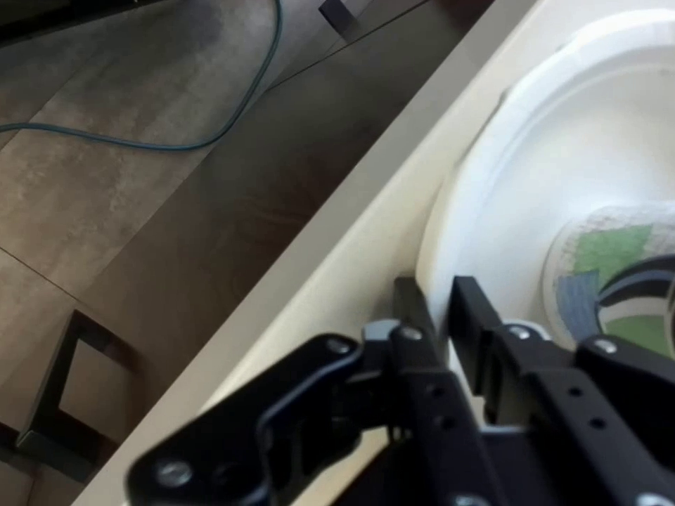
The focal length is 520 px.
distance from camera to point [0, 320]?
89.0 cm

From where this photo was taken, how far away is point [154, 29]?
90.3 cm

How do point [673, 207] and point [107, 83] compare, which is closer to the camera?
point [673, 207]

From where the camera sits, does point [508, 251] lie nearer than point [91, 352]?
yes

